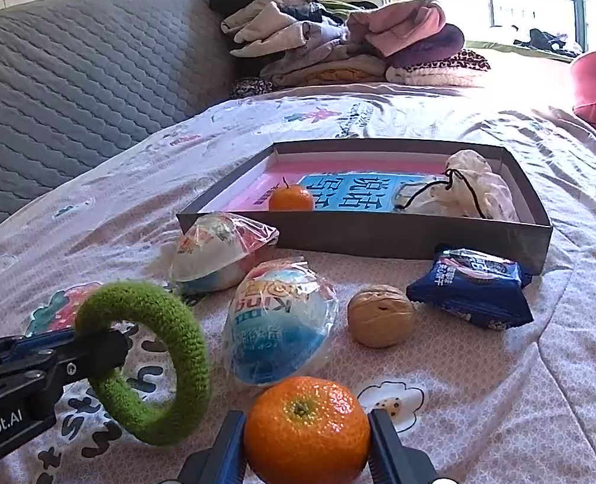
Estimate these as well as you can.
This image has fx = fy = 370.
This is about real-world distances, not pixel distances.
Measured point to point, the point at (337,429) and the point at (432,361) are 0.092m apart.
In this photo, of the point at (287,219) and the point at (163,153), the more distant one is the point at (163,153).
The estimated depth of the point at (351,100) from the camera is 0.812m.
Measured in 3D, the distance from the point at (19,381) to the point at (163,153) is 0.644m.
